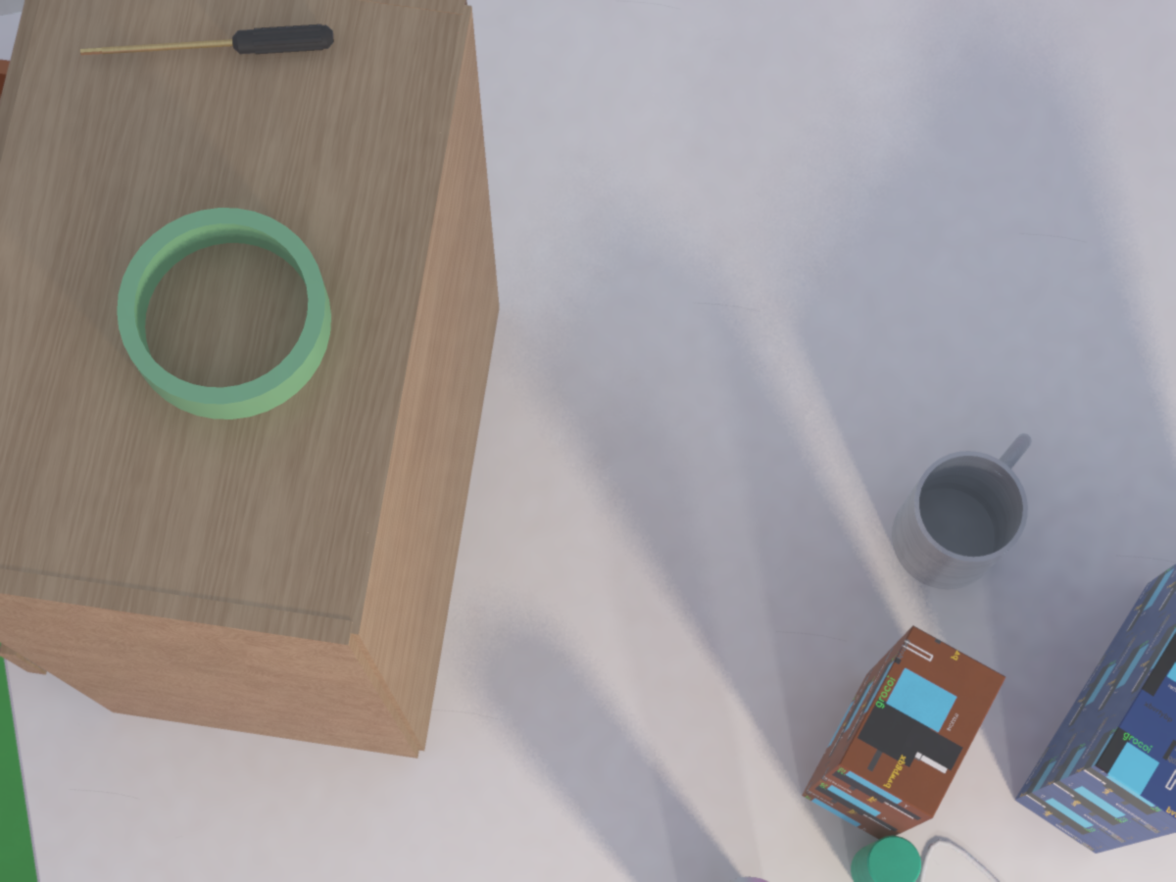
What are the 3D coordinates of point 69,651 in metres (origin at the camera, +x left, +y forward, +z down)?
(0.264, 1.031, 0.107)

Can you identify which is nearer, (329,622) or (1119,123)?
(329,622)

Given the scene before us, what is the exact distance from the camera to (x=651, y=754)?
1.293 metres

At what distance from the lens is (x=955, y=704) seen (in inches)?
44.22

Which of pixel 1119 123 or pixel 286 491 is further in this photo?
pixel 1119 123

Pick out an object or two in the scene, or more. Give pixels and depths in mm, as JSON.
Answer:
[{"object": "screwdriver", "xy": [246, 41], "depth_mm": 935}]

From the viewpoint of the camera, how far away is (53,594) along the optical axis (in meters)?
0.876

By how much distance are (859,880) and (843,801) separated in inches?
2.50

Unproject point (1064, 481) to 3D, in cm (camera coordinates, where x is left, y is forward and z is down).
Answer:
(-31.7, 134.4, 2.7)

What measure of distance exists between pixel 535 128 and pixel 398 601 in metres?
0.498

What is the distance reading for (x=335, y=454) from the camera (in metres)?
0.894

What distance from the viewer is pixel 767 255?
138.4 cm

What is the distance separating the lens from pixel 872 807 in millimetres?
1180

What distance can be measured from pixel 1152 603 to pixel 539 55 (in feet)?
1.837

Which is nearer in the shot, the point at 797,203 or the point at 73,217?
the point at 73,217

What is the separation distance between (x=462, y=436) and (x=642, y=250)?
22.9 centimetres

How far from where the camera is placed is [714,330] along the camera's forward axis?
1.369 meters

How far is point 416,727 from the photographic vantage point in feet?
3.983
